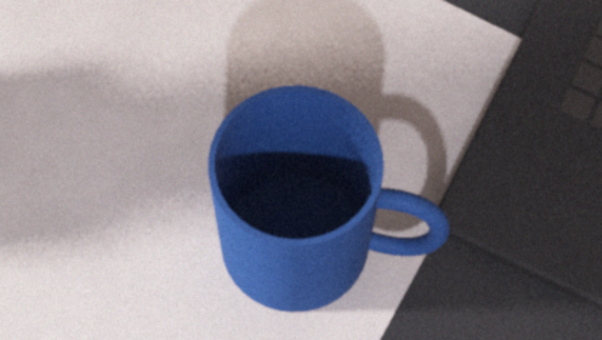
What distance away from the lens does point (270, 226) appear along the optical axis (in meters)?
0.600

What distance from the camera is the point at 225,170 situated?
1.792 feet

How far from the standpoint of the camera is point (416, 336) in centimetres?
58.1

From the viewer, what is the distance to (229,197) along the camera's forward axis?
1.905ft

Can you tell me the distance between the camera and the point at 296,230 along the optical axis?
599 millimetres

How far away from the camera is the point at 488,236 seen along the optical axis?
59.0 cm

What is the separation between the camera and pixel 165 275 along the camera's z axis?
1.946 ft

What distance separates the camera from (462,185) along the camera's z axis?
0.602m
